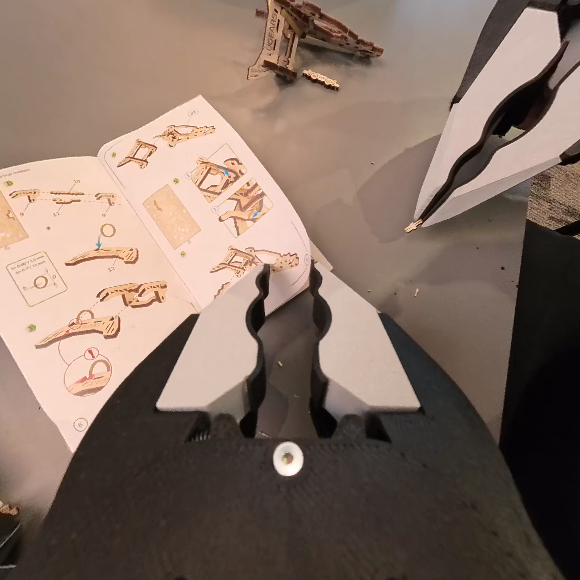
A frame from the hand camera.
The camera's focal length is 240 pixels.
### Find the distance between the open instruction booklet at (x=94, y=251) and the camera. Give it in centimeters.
Roughly 14.6 centimeters.

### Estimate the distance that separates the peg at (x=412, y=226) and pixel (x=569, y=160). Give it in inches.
About 3.1 inches.

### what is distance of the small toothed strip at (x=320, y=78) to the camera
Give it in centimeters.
20.3 centimeters, roughly.

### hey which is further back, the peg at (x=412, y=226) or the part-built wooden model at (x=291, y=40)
The part-built wooden model is the more distant one.

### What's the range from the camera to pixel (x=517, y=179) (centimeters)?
I'd say 12.7 centimeters.

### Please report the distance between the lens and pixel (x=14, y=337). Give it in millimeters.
Around 123 millimeters.

